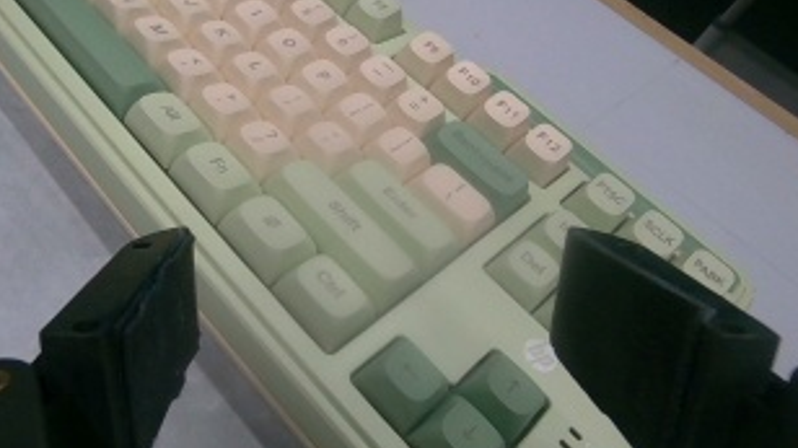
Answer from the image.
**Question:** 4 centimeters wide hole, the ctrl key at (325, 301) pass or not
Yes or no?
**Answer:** yes

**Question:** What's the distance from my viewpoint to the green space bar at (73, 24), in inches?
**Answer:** From the viewpoint of this photo, the green space bar at (73, 24) is 6.9 inches away.

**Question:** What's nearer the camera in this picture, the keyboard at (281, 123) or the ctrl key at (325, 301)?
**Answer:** Depth-wise, of the keyboard at (281, 123) and the ctrl key at (325, 301), the nearer is the ctrl key.

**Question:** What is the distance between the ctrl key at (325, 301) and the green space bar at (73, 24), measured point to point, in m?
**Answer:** Measured point to point, the ctrl key at (325, 301) and the green space bar at (73, 24) are 0.121 meters apart.

